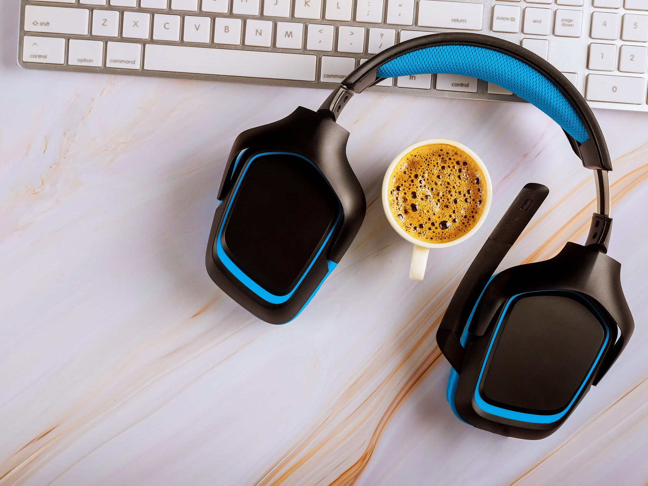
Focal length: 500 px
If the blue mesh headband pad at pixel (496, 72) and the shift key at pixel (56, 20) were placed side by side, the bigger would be the blue mesh headband pad.
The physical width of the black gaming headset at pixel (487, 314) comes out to 10.0 inches.
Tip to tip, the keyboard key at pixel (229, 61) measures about 4.2 inches.
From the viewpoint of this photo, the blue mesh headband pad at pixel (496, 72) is 11.1 inches away.
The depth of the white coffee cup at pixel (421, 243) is 11.4 inches.
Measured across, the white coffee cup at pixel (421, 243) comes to 2.4 inches.
